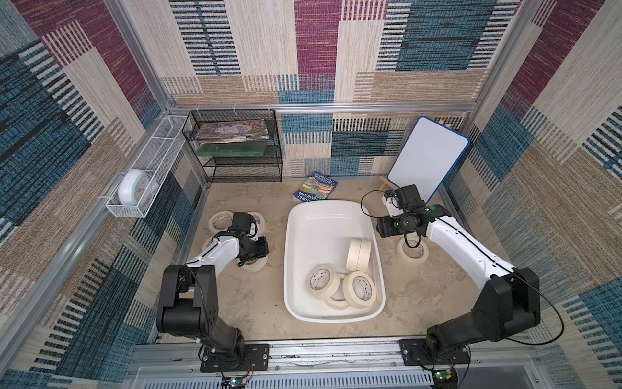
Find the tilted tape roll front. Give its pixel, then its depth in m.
(359, 290), 0.875 m
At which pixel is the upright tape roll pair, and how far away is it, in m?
(358, 258), 0.848 m
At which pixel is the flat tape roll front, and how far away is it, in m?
(335, 303), 0.819 m
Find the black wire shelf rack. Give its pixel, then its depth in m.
(253, 155), 0.953 m
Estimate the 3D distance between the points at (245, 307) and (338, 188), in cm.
66.3
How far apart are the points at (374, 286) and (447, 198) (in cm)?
64.9
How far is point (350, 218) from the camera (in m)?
1.063
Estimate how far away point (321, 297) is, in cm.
81.6
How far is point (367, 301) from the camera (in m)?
0.818
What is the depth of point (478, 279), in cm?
47.1
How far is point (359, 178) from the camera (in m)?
1.277
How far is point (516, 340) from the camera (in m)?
0.457
